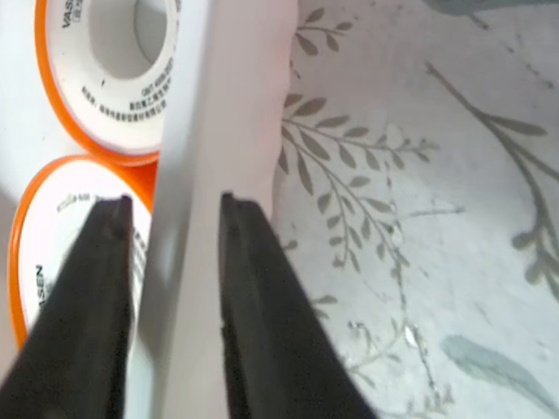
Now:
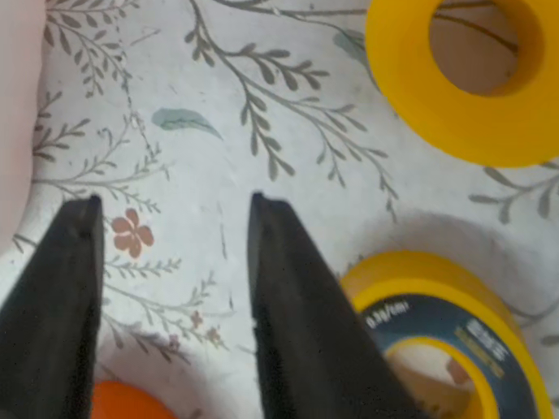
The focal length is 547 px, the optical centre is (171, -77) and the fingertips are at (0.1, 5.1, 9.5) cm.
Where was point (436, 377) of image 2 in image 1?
out of view
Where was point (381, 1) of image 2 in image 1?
out of view
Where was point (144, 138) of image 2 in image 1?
[425, 367]
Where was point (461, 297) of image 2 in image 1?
out of view
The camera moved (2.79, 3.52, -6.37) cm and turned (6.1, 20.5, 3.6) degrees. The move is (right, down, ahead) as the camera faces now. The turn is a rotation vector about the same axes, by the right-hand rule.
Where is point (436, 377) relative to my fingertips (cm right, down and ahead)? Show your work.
Same point in image 1: out of view, so can't triangulate
Estimated depth ≈ 15.3 cm
Right of the camera ≈ 7.4 cm
Down from the camera ≈ 11.9 cm
Offset = (right, down, depth) - fingertips = (7.4, 11.9, 15.3) - (0.1, 5.1, 9.5) = (7.3, 6.8, 5.8) cm
Would closing now pinch that exact spot? no
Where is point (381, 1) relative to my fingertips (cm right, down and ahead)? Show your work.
Same point in image 1: out of view, so can't triangulate
Estimated depth ≈ 15.1 cm
Right of the camera ≈ 5.8 cm
Down from the camera ≈ 2.0 cm
Offset = (right, down, depth) - fingertips = (5.8, 2.0, 15.1) - (0.1, 5.1, 9.5) = (5.7, -3.1, 5.6) cm
Would closing now pinch that exact spot? no
